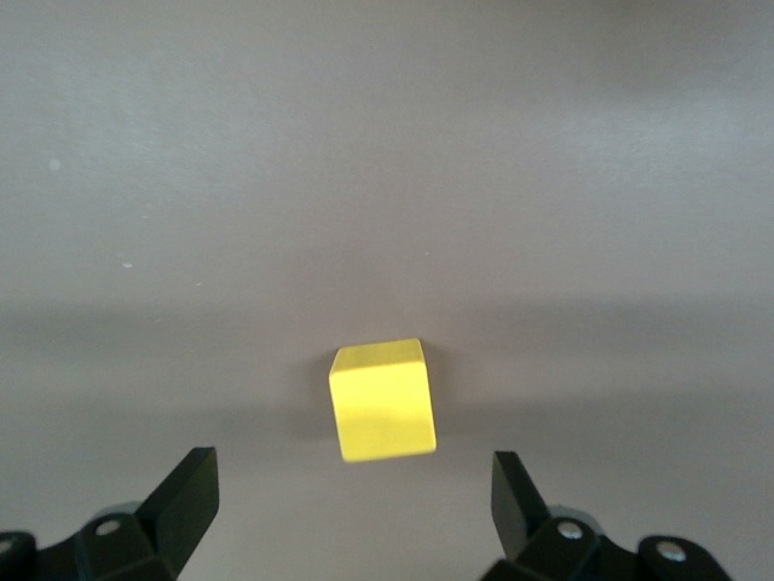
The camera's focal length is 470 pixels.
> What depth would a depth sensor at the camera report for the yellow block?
0.24 m
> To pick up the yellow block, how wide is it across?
0.05 m
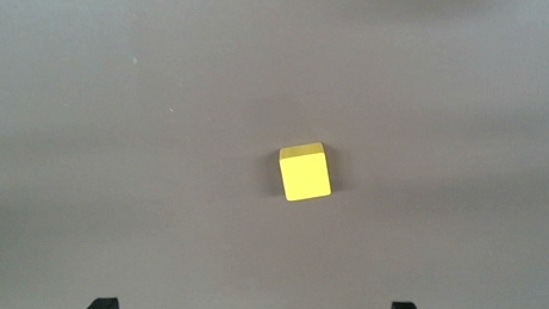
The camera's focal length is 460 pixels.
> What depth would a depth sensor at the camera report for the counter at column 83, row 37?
0.51 m
